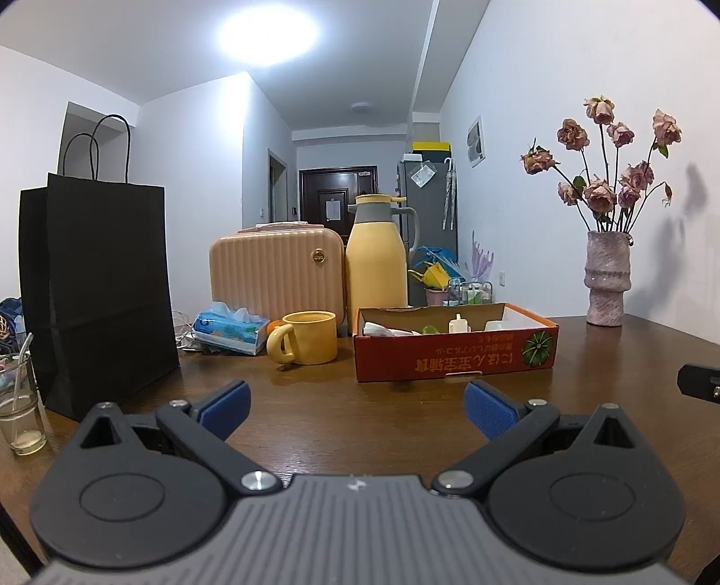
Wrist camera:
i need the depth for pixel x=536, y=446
0.07 m
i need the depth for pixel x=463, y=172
2.80 m
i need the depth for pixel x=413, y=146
3.25 m
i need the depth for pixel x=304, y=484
0.06 m
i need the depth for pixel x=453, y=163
3.09 m
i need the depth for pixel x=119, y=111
2.40 m
